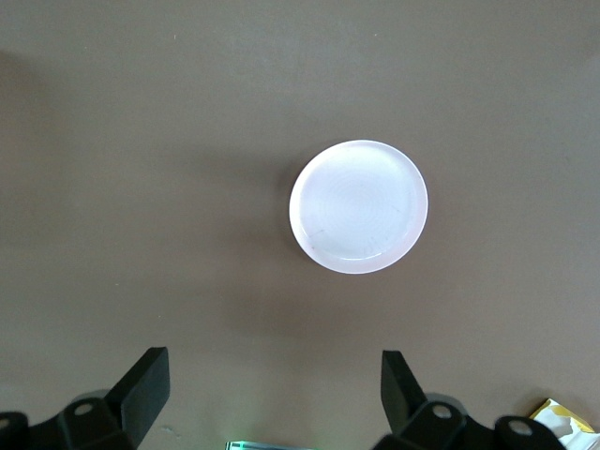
From the lens, pixel (175,145) is about forty-seven centimetres away.
Going straight from pixel (492,331) to pixel (16,428) covers sixty-one centimetres.
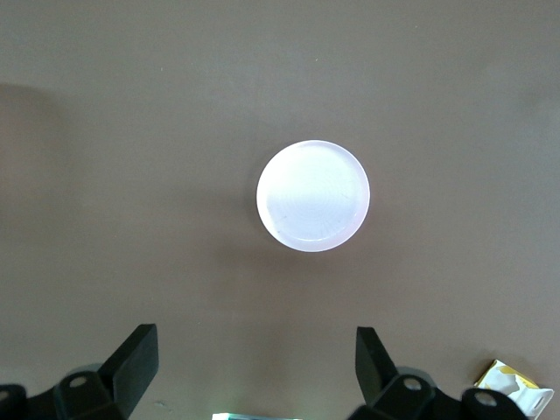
From the lens, pixel (67,165) is about fifty-five centimetres away.
Going straight from pixel (296,85) to pixel (67,165) covers thirty-nine centimetres.
